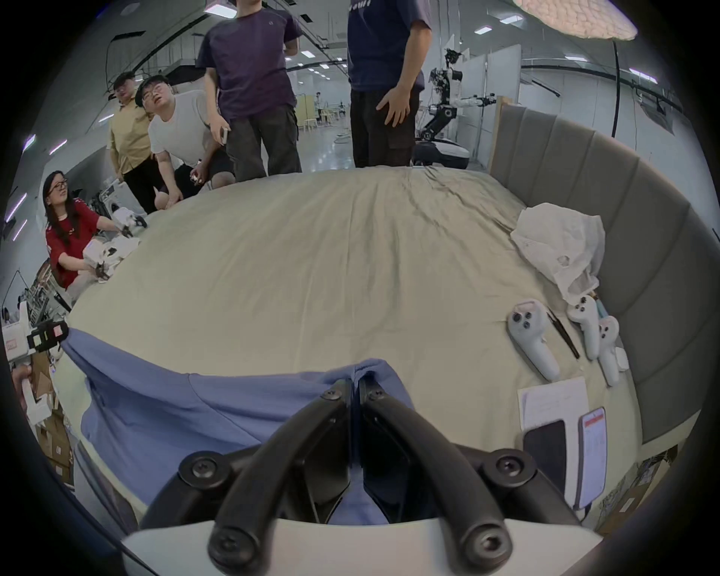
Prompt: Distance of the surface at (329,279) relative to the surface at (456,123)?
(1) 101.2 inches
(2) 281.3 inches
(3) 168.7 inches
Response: 3

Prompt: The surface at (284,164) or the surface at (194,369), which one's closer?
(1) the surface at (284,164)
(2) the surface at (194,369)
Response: 2

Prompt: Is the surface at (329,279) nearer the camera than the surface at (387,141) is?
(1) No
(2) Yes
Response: 2

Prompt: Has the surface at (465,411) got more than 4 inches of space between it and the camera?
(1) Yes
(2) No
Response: 1

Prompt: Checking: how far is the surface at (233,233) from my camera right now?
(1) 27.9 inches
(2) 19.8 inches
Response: 2

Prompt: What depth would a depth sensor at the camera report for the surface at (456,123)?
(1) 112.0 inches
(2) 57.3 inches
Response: 1

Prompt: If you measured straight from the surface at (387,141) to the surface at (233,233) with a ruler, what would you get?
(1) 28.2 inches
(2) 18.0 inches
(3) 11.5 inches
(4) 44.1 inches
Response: 1

